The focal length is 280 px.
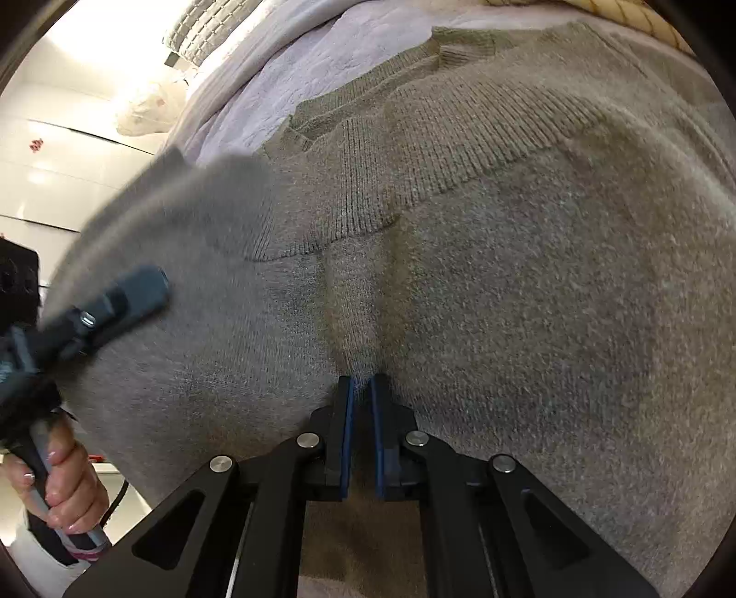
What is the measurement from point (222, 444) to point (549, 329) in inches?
4.66

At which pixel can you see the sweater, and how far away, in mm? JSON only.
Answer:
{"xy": [506, 276], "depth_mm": 75}

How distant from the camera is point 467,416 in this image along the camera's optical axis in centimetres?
8.0

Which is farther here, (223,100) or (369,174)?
(223,100)

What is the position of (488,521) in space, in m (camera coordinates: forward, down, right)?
(0.051, 0.052, 0.032)

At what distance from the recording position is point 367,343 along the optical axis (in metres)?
0.10

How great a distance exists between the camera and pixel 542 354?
0.07 m

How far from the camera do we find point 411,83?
0.334 ft

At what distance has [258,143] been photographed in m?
0.19

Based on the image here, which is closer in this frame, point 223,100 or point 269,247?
point 269,247

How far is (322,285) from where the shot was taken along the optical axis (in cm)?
11.4

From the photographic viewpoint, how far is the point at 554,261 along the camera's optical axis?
0.219ft

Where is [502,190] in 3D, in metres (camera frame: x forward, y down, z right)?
(0.077, -0.040, 0.045)

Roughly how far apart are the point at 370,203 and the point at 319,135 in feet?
0.23

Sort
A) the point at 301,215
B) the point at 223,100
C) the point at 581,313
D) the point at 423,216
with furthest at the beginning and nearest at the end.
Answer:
the point at 223,100, the point at 301,215, the point at 423,216, the point at 581,313

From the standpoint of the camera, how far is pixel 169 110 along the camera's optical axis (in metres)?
1.15
